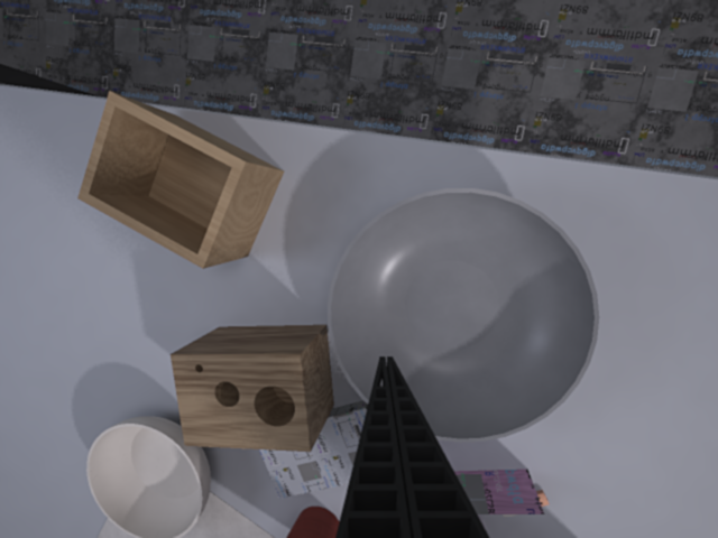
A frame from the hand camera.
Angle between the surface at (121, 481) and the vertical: 37°
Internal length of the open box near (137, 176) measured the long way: 3.9 inches
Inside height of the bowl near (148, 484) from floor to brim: 1.3 inches
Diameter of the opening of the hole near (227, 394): 0.8 inches
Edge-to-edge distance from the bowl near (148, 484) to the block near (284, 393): 1.4 inches
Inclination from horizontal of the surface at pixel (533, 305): 30°
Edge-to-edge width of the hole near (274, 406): 1.3 inches
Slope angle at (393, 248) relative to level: 36°
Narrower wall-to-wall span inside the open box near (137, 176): 2.7 inches
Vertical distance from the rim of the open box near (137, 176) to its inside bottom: 2.5 inches
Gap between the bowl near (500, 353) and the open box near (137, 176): 3.4 inches
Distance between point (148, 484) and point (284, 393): 8.6 inches
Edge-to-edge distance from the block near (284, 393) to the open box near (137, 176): 2.6 inches
